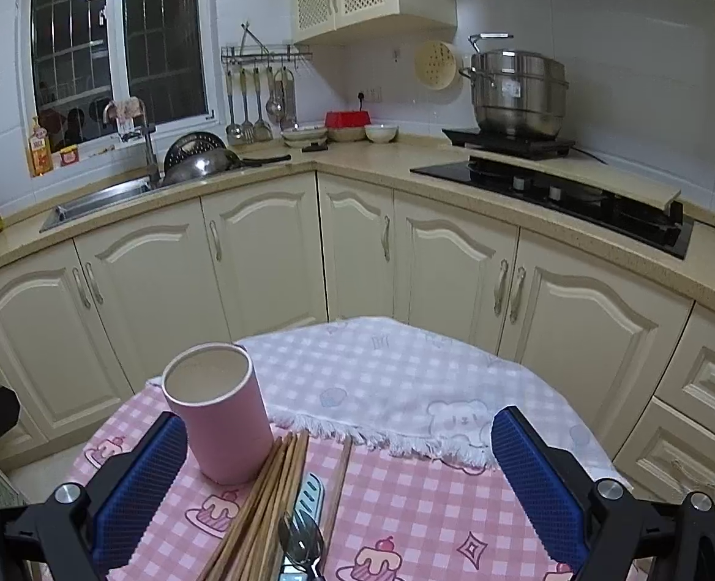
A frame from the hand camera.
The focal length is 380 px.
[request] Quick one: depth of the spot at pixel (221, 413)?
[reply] 266 millimetres
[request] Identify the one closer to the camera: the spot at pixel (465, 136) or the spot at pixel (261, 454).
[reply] the spot at pixel (261, 454)
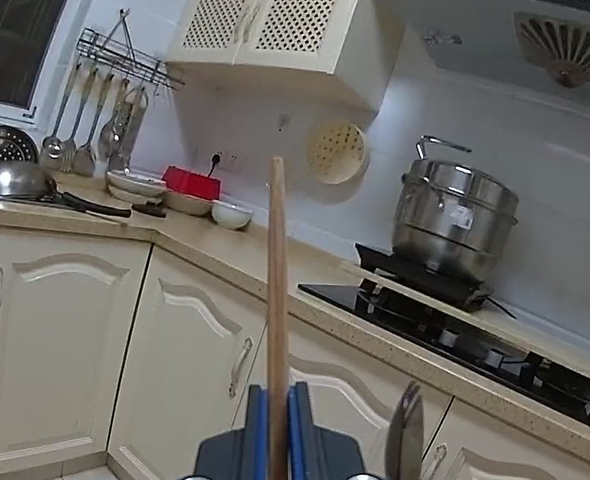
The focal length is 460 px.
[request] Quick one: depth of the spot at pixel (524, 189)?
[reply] 1202 millimetres
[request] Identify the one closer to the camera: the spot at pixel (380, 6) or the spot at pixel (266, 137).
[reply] the spot at pixel (380, 6)
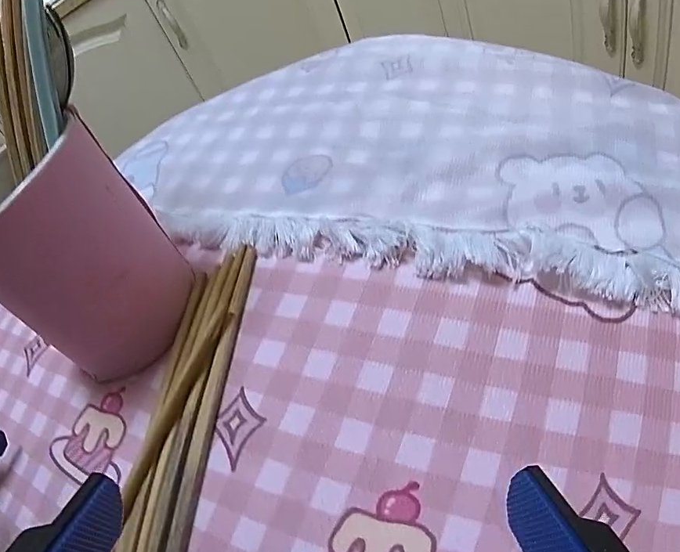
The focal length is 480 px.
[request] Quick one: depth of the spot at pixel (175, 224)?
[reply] 270 millimetres
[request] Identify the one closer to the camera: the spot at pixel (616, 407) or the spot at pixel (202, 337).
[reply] the spot at pixel (616, 407)
